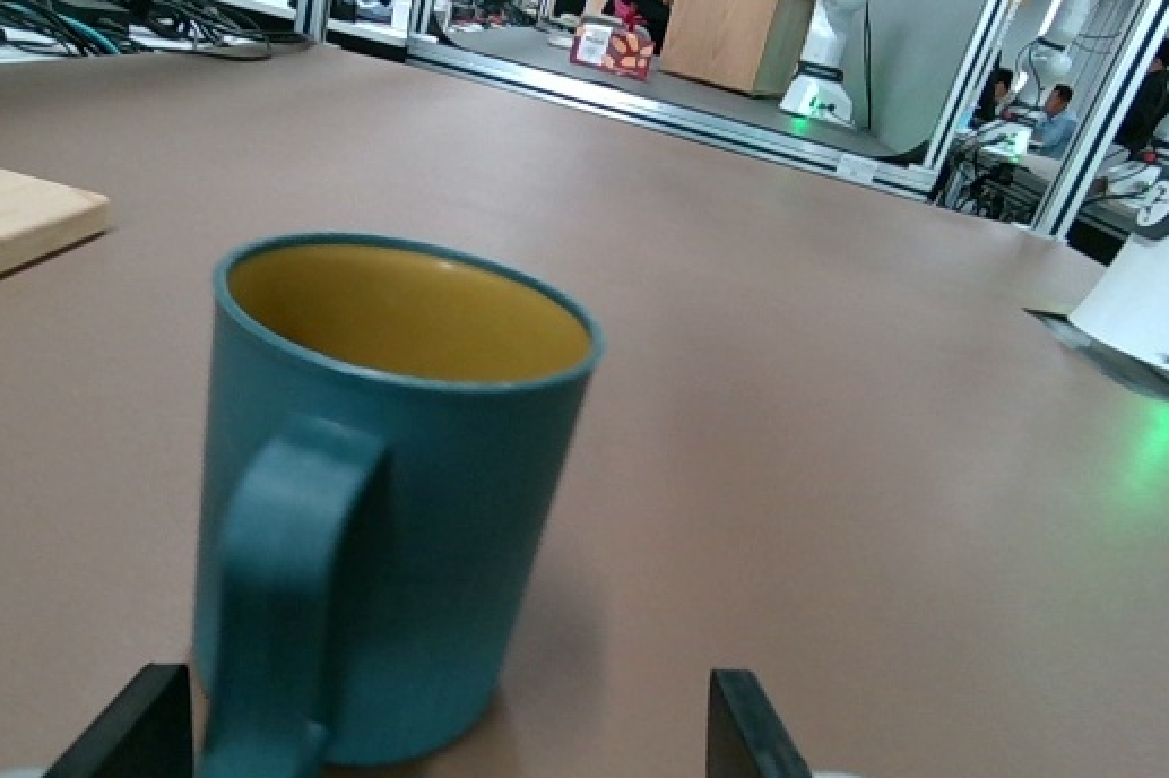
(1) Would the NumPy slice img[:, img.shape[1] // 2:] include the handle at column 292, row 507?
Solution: no
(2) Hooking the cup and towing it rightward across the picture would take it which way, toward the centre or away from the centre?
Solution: toward the centre
